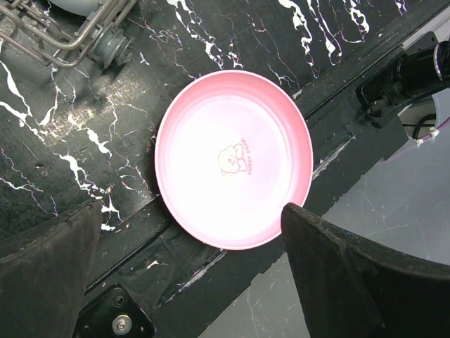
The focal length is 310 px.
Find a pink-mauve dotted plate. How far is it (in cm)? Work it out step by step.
Pixel: (234, 147)
Opposite edges: (234, 70), (234, 248)
Apparent span = 248 - 70 = 178 px
Real span ≈ 19.8 cm
Distance from the camera = focal length · real span / apparent span = 310 · 19.8 / 178 = 34.5 cm
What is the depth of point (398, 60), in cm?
45.3
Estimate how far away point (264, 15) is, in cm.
38.9
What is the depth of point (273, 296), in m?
0.378
